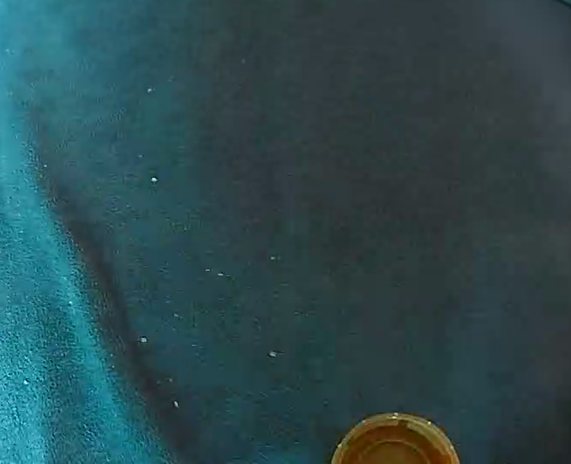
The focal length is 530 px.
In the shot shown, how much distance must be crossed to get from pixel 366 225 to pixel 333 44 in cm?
8.7

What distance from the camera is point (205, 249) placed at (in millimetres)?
166

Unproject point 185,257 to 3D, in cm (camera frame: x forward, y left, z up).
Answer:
(16.4, 3.2, -0.7)

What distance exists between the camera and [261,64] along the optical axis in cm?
20.4

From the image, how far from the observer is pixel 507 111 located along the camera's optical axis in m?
0.20

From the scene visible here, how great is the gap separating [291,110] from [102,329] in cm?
10.1

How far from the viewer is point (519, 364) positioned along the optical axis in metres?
0.15

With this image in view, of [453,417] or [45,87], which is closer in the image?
[453,417]

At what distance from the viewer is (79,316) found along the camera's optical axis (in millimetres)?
155

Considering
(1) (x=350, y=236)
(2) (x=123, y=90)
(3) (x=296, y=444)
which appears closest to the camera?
(3) (x=296, y=444)

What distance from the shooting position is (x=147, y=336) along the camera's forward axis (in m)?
0.15

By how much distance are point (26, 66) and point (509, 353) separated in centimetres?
23.0

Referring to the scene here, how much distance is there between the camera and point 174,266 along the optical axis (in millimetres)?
163

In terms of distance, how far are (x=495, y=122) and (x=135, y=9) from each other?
166mm

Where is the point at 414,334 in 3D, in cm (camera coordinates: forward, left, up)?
(15.3, -3.9, -3.1)

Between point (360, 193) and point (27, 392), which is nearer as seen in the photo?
point (27, 392)

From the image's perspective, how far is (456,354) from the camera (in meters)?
0.15

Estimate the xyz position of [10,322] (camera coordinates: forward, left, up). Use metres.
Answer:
(0.155, 0.092, -0.024)

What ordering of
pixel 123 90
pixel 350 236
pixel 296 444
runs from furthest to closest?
pixel 123 90, pixel 350 236, pixel 296 444

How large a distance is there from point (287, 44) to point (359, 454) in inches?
6.43

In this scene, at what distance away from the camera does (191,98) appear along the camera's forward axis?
195 millimetres

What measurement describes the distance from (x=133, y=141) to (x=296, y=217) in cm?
6.8
